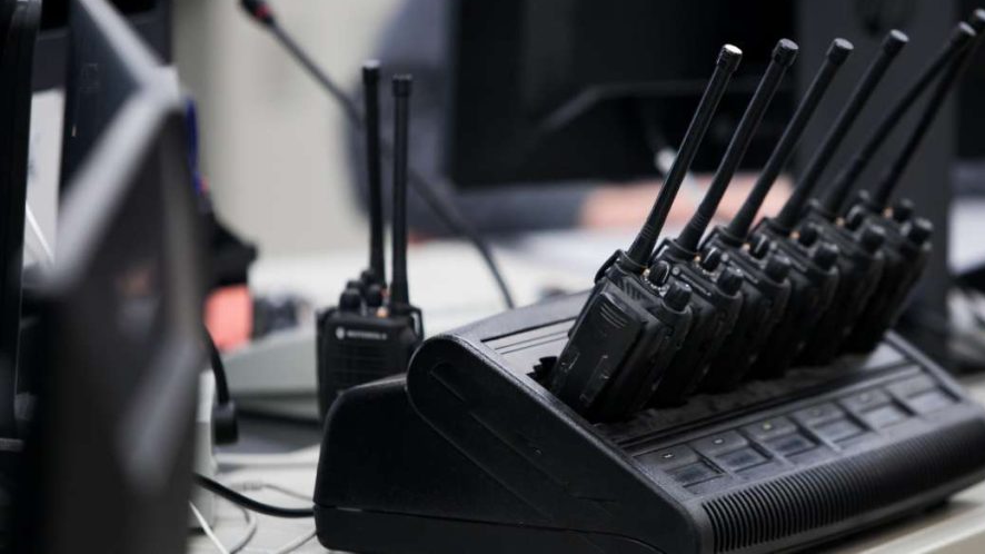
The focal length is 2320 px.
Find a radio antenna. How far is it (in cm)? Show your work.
Position in the image: (399, 195)
Edge pixels: (399, 312), (405, 75)
Apparent span = sqrt((405 - 399)^2 + (312 - 75)^2) = 237 px
True span: about 16.3 cm
Depth = focal length * true span / apparent span = 2320 * 16.3 / 237 = 159.6 cm
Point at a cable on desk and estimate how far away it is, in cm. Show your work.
Position in the image: (250, 502)
Edge pixels: (193, 480), (314, 515)
Apparent span = sqrt((314 - 193)^2 + (515 - 480)^2) = 126 px
True span: about 8.0 cm
Depth = focal length * true span / apparent span = 2320 * 8.0 / 126 = 147.3 cm
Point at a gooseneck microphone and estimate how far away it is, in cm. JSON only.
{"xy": [357, 119], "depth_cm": 186.7}
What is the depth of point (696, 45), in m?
2.18
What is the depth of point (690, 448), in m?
1.42
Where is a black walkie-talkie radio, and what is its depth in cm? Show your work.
Position in the image: (635, 300)
Edge pixels: (590, 417), (730, 48)
Apparent span = sqrt((730 - 590)^2 + (417 - 48)^2) = 395 px
True span: about 23.5 cm
Depth = focal length * true span / apparent span = 2320 * 23.5 / 395 = 138.0 cm
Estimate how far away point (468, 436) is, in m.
1.39
